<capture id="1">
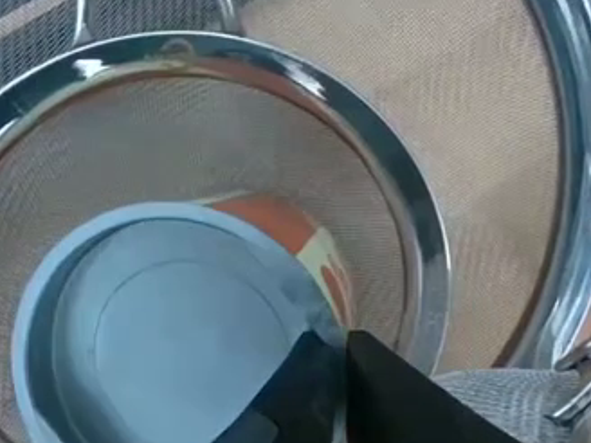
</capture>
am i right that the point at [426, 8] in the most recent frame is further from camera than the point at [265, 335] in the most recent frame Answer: yes
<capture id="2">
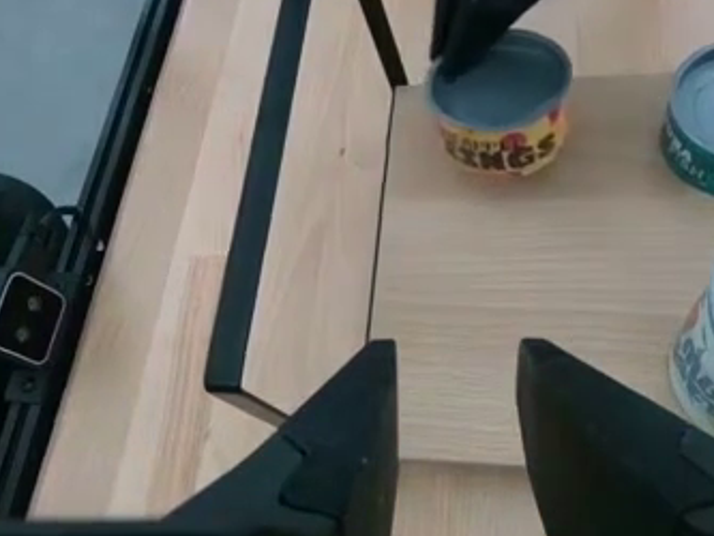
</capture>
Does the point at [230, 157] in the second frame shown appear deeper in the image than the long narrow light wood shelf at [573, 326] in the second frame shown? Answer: yes
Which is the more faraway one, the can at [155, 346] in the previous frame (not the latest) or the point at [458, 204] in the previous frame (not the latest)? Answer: the point at [458, 204] in the previous frame (not the latest)
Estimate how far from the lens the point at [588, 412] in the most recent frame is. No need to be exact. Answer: ~3 inches
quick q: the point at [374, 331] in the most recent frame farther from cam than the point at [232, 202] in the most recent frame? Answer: no
